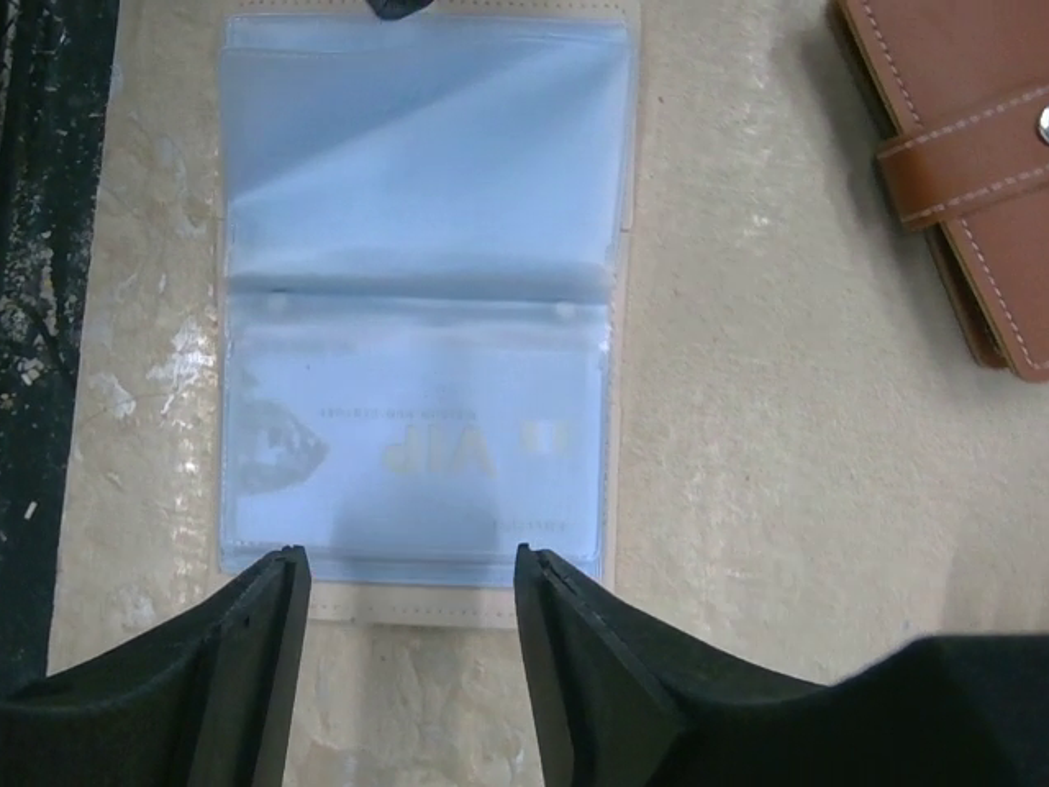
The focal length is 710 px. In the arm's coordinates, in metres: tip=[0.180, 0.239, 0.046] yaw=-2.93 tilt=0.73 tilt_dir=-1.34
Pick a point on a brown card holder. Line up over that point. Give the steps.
Brown card holder: at (984, 66)
Spot straight below the gripper: (415, 496)
Gap right in the picture: about 0.127 m
Gap up in the picture: about 0.101 m
Picture right, in the arm's axes = (cos(yaw), sin(yaw)) = (cos(-2.93), sin(-2.93)) = (-0.978, -0.210)
Picture up, in the arm's axes = (-sin(yaw), cos(yaw)) = (0.210, -0.978)
Move = gap right * picture right + gap up * picture up = 0.127 * (-0.978, -0.210) + 0.101 * (0.210, -0.978) = (-0.103, -0.125) m
Goal = tip + move = (0.180, 0.239) + (-0.103, -0.125) = (0.077, 0.114) m
Distance to move = sqrt((-0.103)^2 + (-0.125)^2) = 0.162 m
Lined up already (within 0.02 m)? 0.162 >= 0.02, so no
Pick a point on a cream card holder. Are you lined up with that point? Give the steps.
Cream card holder: at (430, 131)
Spot straight below the gripper: (415, 496)
Gap right in the picture: about 0.003 m
Gap up in the picture: about 0.091 m
Picture right, in the arm's axes = (cos(yaw), sin(yaw)) = (cos(-2.93), sin(-2.93)) = (-0.978, -0.210)
Picture up, in the arm's axes = (-sin(yaw), cos(yaw)) = (0.210, -0.978)
Move = gap right * picture right + gap up * picture up = 0.003 * (-0.978, -0.210) + 0.091 * (0.210, -0.978) = (0.016, -0.090) m
Goal = tip + move = (0.180, 0.239) + (0.016, -0.090) = (0.196, 0.149) m
Distance to move = sqrt(0.016^2 + (-0.090)^2) = 0.091 m
Lined up (within 0.02 m)? 0.091 >= 0.02, so no
